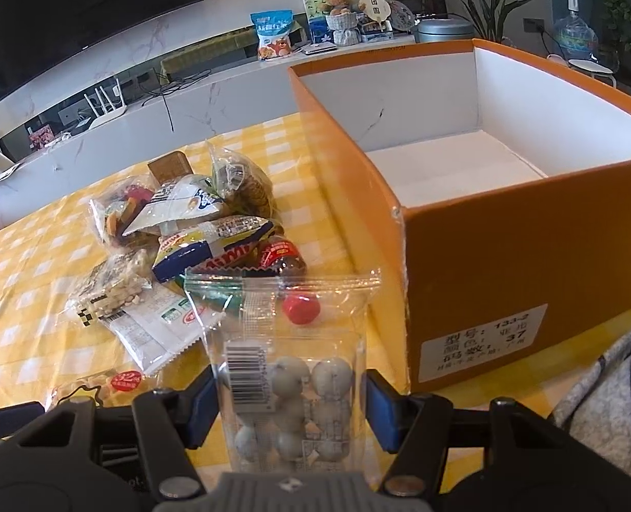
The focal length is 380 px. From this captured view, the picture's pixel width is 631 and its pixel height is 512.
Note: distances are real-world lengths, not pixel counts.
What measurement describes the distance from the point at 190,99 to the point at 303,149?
1.281m

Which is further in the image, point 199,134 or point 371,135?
point 199,134

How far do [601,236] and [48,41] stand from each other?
81.37 inches

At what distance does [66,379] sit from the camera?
23.6cm

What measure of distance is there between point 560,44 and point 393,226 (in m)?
2.283

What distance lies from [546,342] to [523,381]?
2.7cm

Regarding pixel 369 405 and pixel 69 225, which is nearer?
pixel 369 405

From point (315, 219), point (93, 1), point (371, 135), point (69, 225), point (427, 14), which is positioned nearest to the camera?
point (315, 219)

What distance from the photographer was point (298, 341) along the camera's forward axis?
126mm

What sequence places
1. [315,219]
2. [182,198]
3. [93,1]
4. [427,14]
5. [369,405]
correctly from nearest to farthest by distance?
[369,405] < [182,198] < [315,219] < [93,1] < [427,14]

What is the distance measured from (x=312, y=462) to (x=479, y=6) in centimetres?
209.8

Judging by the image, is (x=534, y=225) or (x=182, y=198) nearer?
(x=534, y=225)

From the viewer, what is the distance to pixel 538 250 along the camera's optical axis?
0.469 feet

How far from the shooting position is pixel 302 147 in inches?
18.32

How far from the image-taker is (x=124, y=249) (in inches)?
12.59

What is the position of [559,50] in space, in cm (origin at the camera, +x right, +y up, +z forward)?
(137.9, 117.7, 160.4)

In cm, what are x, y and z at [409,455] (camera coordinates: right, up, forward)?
(1.9, -3.8, 6.6)

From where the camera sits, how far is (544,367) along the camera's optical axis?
7.30 inches

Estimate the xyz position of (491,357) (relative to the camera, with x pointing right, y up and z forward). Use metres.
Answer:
(0.094, -0.052, 0.184)

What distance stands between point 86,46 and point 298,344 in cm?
191.5

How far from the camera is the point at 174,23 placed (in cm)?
147.3

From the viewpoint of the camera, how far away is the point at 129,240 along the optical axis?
0.319 meters

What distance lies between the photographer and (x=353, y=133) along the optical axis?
387 mm
